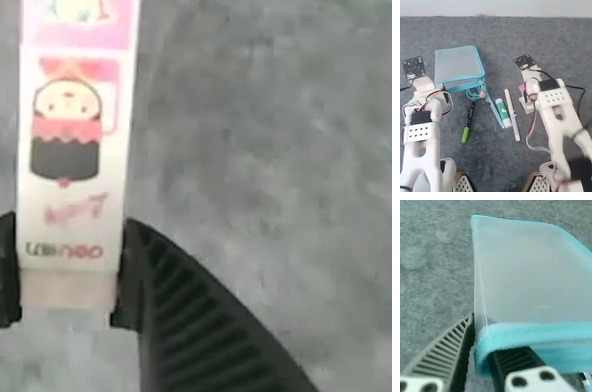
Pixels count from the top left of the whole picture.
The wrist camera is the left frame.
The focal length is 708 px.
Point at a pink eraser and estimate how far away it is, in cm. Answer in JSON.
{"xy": [84, 66], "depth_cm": 11.5}
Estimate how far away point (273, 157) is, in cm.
17.9
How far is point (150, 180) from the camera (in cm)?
17.9
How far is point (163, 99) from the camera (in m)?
0.174
